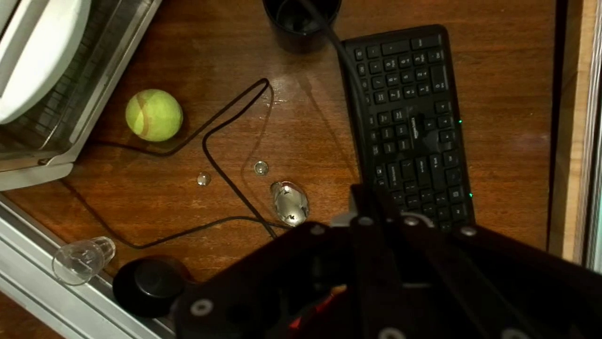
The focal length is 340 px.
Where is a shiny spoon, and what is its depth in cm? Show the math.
Position in the image: (290, 203)
Edges: (274, 207), (307, 198)
Size in pixels = sqrt((307 - 274)^2 + (207 - 198)^2) = 34 px
True size: about 4.5 cm
Depth = focal length * true size / size in pixels = 340 * 4.5 / 34 = 45.0 cm
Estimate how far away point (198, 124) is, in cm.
45.8
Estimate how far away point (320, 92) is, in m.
0.45
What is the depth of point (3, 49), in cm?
25.1
